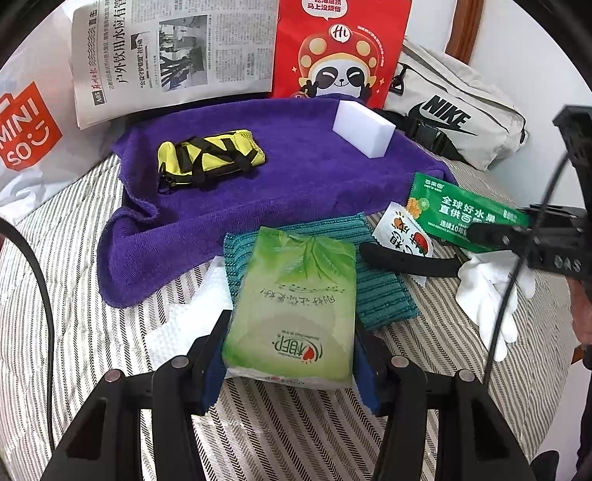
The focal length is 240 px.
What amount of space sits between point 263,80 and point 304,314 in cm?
32.2

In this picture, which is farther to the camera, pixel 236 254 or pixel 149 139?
pixel 149 139

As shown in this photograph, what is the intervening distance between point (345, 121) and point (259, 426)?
33.5 centimetres

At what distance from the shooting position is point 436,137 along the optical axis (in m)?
0.349

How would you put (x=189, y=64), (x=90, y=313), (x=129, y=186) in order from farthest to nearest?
(x=189, y=64), (x=129, y=186), (x=90, y=313)

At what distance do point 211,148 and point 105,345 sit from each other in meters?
0.190

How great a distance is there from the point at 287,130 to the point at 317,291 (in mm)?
261

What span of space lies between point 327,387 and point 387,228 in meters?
0.140

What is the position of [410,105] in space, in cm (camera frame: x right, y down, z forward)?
(21.5, -25.5, 35.8)

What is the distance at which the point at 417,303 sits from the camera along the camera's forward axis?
0.542 ft

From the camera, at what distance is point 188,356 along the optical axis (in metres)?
0.074

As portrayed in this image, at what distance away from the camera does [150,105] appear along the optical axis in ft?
0.699

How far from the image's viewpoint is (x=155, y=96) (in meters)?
0.215

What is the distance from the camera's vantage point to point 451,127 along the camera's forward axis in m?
0.345

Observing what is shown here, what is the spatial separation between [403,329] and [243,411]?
4.72 inches

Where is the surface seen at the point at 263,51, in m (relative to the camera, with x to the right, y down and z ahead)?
(-0.041, -0.258, 0.249)

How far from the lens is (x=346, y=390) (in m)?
0.120

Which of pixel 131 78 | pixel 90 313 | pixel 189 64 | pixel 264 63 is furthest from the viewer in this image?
pixel 264 63

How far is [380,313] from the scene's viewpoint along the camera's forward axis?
0.136m

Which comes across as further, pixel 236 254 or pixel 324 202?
pixel 324 202

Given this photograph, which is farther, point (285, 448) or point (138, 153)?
point (138, 153)

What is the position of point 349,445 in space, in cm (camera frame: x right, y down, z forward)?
(3.2, 11.7, 9.7)

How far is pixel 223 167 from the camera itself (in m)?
0.196
